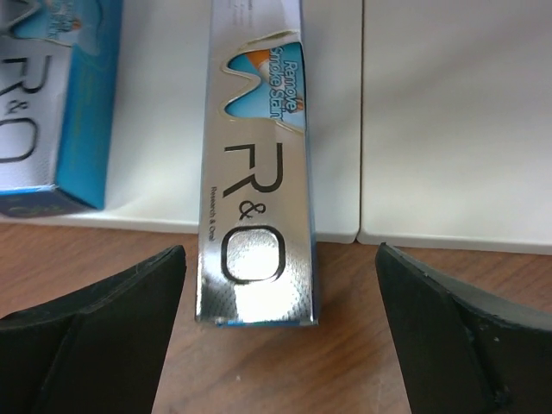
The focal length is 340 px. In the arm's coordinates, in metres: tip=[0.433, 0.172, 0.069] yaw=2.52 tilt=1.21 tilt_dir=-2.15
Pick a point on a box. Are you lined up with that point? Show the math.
Box: at (257, 279)
Going straight down, the gripper lands at: (279, 253)
Gap right in the picture ≈ -0.006 m
Gap up in the picture ≈ -0.013 m
Picture right, in the arm's axes = (cos(yaw), sin(yaw)) = (cos(2.52), sin(2.52)) = (-0.813, 0.582)
Picture up, in the arm's axes = (-sin(yaw), cos(yaw)) = (-0.582, -0.813)
Move = gap right · picture right + gap up · picture up = -0.006 · (-0.813, 0.582) + (-0.013) · (-0.582, -0.813) = (0.012, 0.007) m
Goal = tip + move = (0.433, 0.172) + (0.012, 0.007) = (0.445, 0.179) m
Length of the move = √(0.012² + 0.007²) = 0.014 m
Lined up (within 0.02 m)? 0.014 < 0.02, so yes
